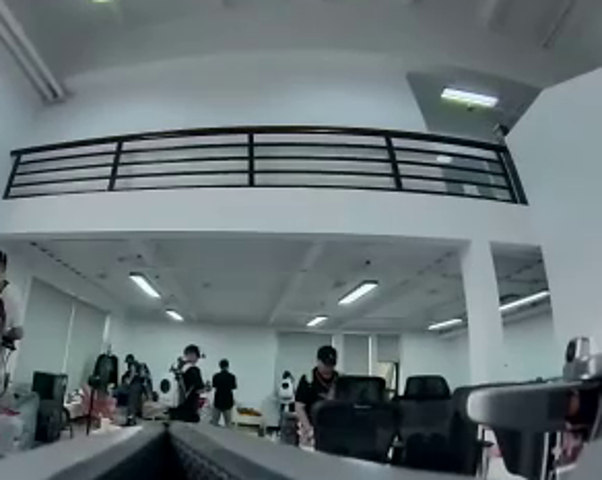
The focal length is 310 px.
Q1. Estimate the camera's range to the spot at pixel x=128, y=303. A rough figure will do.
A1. ~597 centimetres

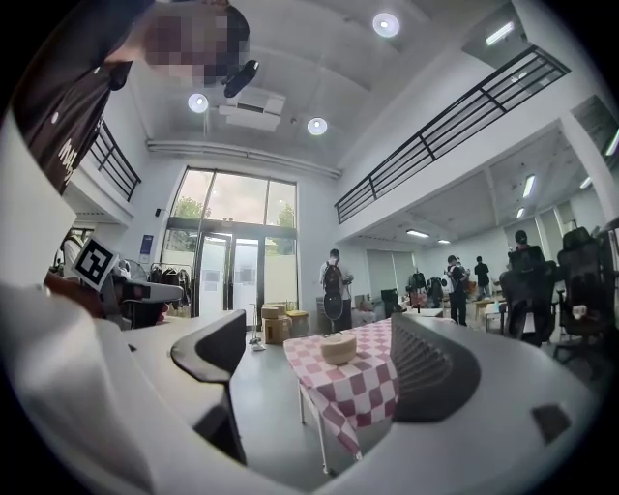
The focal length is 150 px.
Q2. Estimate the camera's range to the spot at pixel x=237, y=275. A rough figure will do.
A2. ~329 centimetres

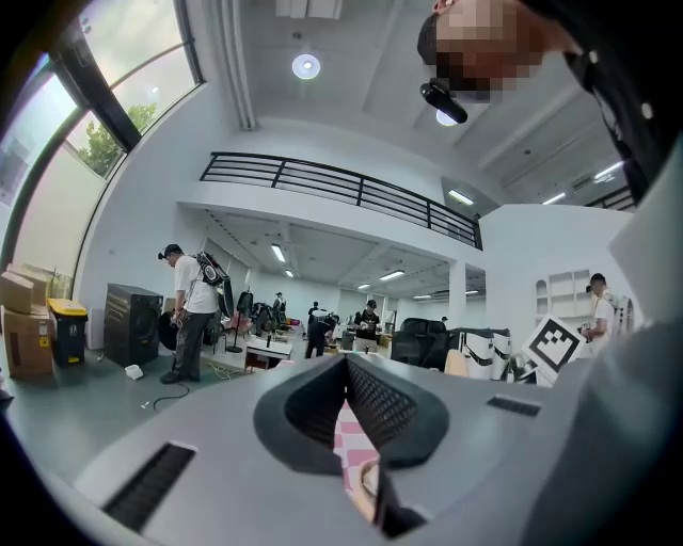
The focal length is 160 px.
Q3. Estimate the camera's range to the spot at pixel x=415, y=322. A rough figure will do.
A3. ~147 centimetres

